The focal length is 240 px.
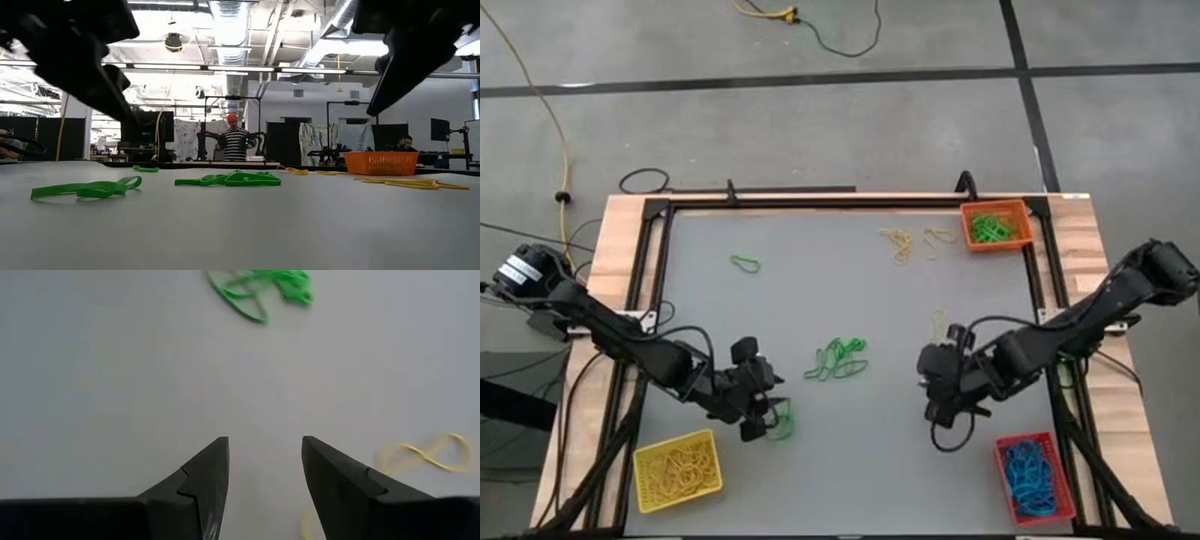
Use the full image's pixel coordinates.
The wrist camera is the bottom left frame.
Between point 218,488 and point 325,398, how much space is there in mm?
152

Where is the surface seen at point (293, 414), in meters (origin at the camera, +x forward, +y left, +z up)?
(0.204, -0.042, -0.006)

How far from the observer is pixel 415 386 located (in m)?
0.211

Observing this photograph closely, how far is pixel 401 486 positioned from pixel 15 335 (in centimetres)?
29.4

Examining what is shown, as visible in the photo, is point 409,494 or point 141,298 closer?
point 409,494

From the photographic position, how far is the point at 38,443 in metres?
0.195

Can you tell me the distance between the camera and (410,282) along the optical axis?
0.753 feet

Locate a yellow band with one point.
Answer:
(428, 454)

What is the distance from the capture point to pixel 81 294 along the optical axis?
0.722 ft

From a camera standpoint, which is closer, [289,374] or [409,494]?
[409,494]

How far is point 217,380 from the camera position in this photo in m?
0.207

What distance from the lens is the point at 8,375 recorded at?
0.205 m

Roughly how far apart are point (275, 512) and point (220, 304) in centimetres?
18.3

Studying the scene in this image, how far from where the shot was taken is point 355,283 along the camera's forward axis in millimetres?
228

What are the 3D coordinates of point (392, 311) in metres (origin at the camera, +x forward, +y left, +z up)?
(0.224, -0.137, 0.088)

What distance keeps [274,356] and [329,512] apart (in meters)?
0.153

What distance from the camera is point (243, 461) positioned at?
0.642 ft

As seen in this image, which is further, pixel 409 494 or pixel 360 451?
pixel 360 451
